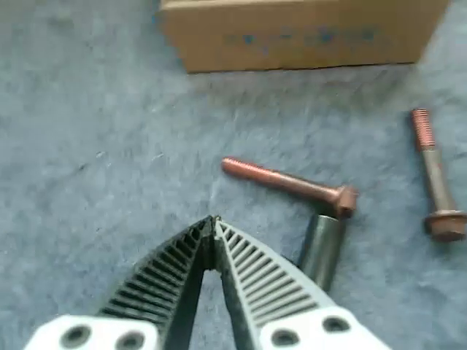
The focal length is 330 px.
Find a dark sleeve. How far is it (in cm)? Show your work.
Location: (320, 248)
Endpoints: (302, 246), (338, 256)
Apparent size = sqrt((338 - 302)**2 + (256 - 246)**2) = 37 px
Physical size ~ 1.6 cm
Distance from the camera = focal length * physical size / apparent size = 330 * 1.6 / 37 = 14.3 cm
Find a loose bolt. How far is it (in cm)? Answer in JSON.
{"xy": [285, 182], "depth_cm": 17.2}
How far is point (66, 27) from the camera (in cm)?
26.9
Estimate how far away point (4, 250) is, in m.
0.191
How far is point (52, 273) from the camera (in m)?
0.180
